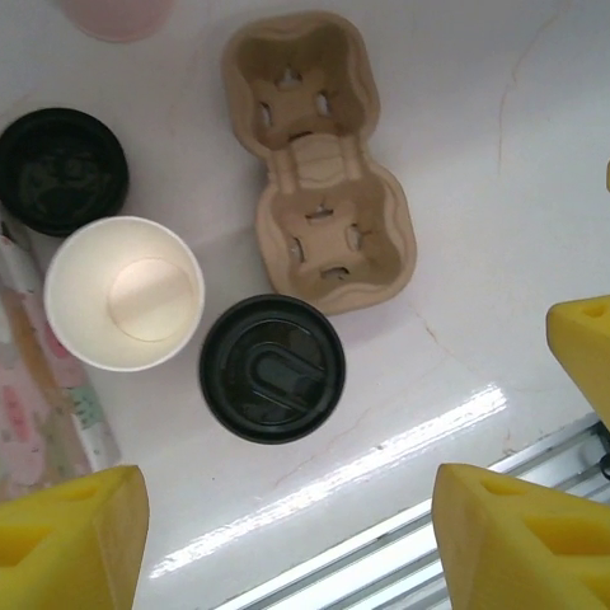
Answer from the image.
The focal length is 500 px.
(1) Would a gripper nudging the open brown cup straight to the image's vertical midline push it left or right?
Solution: right
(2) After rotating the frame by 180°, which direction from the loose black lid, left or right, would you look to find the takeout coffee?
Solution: left
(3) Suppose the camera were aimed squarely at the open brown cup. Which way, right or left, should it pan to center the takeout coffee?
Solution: right
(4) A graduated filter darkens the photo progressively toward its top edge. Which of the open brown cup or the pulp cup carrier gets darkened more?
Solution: the pulp cup carrier
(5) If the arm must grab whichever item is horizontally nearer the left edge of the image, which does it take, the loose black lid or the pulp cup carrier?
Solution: the loose black lid
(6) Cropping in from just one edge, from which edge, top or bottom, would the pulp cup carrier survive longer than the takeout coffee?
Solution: bottom
